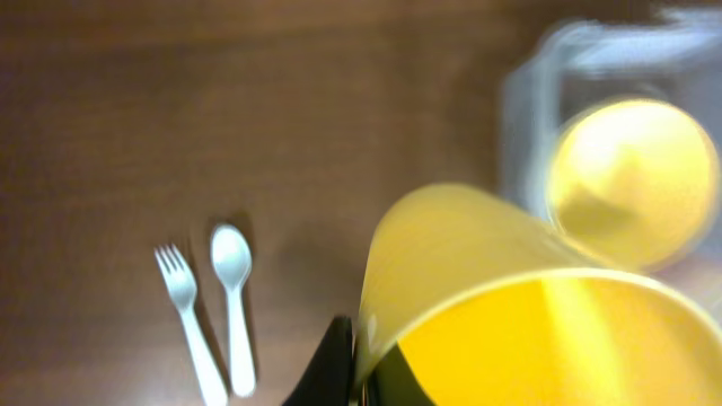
Query: Please determine how far apart the surface at (x=267, y=205) and the surface at (x=510, y=109) are. [centimetres]
Result: 22.5 centimetres
Query: Please determine how far apart the surface at (x=618, y=215) and the surface at (x=102, y=308) are. [centimetres]
Result: 45.2 centimetres
Query: Please determine how far apart the surface at (x=299, y=282) and the surface at (x=131, y=176) are. [centimetres]
Result: 17.1 centimetres
